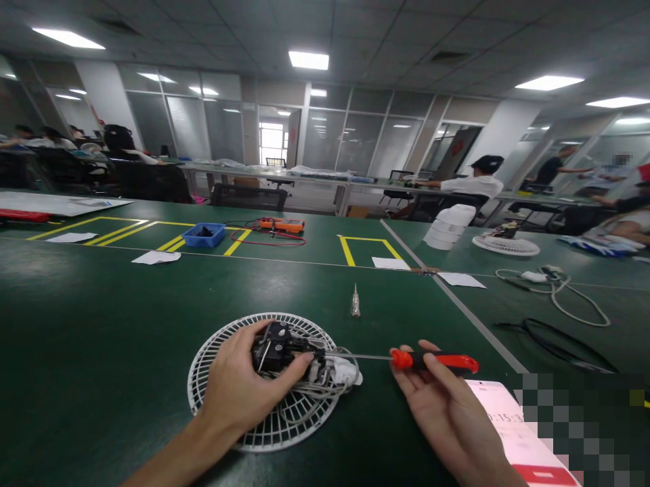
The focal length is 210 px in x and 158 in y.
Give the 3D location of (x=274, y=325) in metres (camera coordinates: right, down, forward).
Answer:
(-0.066, 0.144, 0.268)

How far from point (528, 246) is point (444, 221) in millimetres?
399

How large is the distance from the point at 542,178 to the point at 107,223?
721.5 centimetres

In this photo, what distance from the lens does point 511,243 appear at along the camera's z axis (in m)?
0.942

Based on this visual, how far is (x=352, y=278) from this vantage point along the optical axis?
582 mm

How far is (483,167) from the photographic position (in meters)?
2.540

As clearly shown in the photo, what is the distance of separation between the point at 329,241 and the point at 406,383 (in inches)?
24.35

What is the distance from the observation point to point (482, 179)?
8.284 ft

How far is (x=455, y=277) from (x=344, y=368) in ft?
1.817

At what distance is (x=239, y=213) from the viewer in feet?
3.978

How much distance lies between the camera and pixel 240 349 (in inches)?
8.82

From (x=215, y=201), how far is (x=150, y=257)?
750mm

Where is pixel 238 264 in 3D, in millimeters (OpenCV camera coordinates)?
(-249, 80, 589)

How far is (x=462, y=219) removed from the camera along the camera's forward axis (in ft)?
2.676

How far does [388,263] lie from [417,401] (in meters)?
0.470

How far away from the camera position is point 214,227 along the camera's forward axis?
726mm

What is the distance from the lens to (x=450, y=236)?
2.792 ft

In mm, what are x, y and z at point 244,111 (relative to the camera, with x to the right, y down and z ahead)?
(-1835, -3976, 4921)
